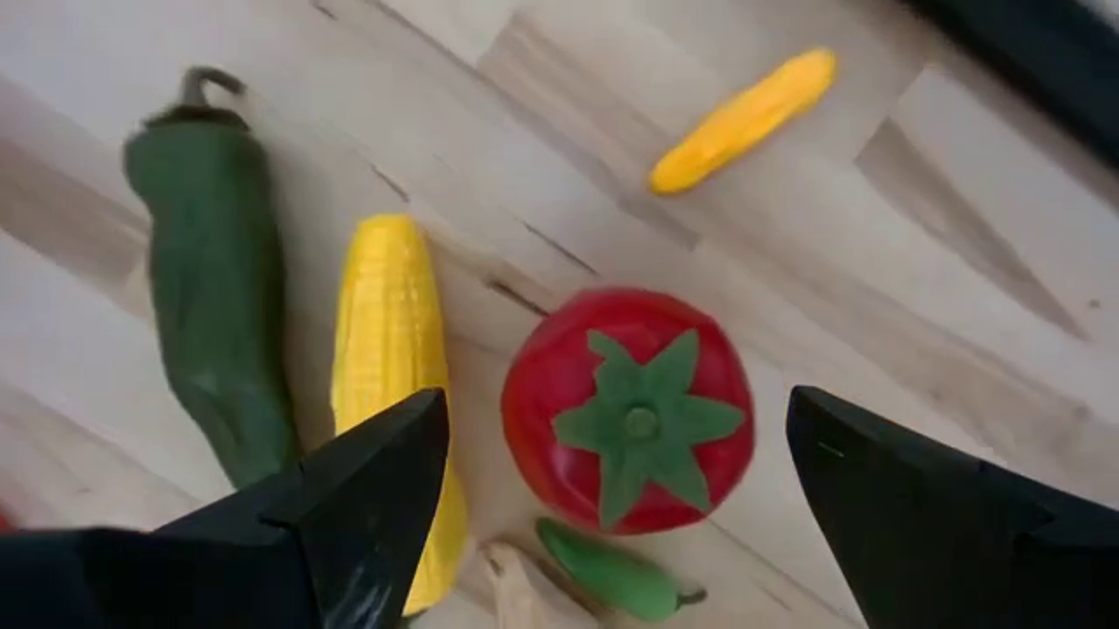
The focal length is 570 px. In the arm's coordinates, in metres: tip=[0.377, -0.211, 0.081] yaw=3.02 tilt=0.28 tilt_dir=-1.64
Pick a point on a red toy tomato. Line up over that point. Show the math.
Red toy tomato: pixel (626, 404)
Spot straight below the gripper: (614, 391)
Offset right in the picture ≈ 0.003 m
Offset up in the picture ≈ -0.003 m
Picture right, in the arm's axes = (cos(yaw), sin(yaw)) = (cos(3.02), sin(3.02)) = (-0.993, 0.121)
Picture up, in the arm's axes = (-sin(yaw), cos(yaw)) = (-0.121, -0.993)
Move = offset right · picture right + offset up · picture up = 0.003 · (-0.993, 0.121) + (-0.003) · (-0.121, -0.993) = (-0.003, 0.003) m
New position = tip + move = (0.377, -0.211) + (-0.003, 0.003) = (0.374, -0.208) m
Length of the move = √((-0.003)² + 0.003²) = 0.004 m
Lined up before the move (within 0.02 m)? 0.004 < 0.02, so yes
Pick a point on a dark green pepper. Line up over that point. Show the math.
Dark green pepper: pixel (196, 165)
Spot straight below the gripper: (614, 391)
Offset right in the picture ≈ -0.114 m
Offset up in the picture ≈ 0.058 m
Picture right, in the arm's axes = (cos(yaw), sin(yaw)) = (cos(3.02), sin(3.02)) = (-0.993, 0.121)
Picture up, in the arm's axes = (-sin(yaw), cos(yaw)) = (-0.121, -0.993)
Move = offset right · picture right + offset up · picture up = -0.114 · (-0.993, 0.121) + 0.058 · (-0.121, -0.993) = (0.106, -0.071) m
New position = tip + move = (0.377, -0.211) + (0.106, -0.071) = (0.483, -0.282) m
Length of the move = √(0.106² + (-0.071)²) = 0.128 m
Lined up before the move (within 0.02 m)? 0.128 ≥ 0.02, so no
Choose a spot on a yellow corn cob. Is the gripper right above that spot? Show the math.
Yellow corn cob: pixel (390, 359)
Spot straight below the gripper: (614, 391)
Offset right in the picture ≈ -0.062 m
Offset up in the picture ≈ 0.003 m
Picture right, in the arm's axes = (cos(yaw), sin(yaw)) = (cos(3.02), sin(3.02)) = (-0.993, 0.121)
Picture up, in the arm's axes = (-sin(yaw), cos(yaw)) = (-0.121, -0.993)
Move = offset right · picture right + offset up · picture up = -0.062 · (-0.993, 0.121) + 0.003 · (-0.121, -0.993) = (0.061, -0.010) m
New position = tip + move = (0.377, -0.211) + (0.061, -0.010) = (0.438, -0.221) m
Length of the move = √(0.061² + (-0.010)²) = 0.062 m
Lined up (within 0.02 m)? 0.062 ≥ 0.02, so no
